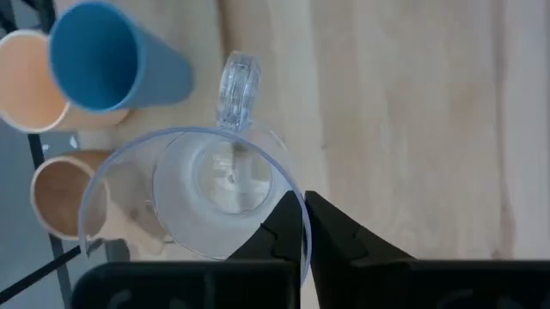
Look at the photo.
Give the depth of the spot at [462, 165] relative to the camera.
I'd estimate 30.6 cm.
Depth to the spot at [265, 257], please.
Estimated at 5.9 cm.
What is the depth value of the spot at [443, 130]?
About 30.5 cm from the camera.
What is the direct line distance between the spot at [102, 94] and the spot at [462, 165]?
About 36.8 cm.
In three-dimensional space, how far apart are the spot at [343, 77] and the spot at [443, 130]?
I'd say 12.5 cm.
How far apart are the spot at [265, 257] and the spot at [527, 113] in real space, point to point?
Straight line: 35.7 cm.
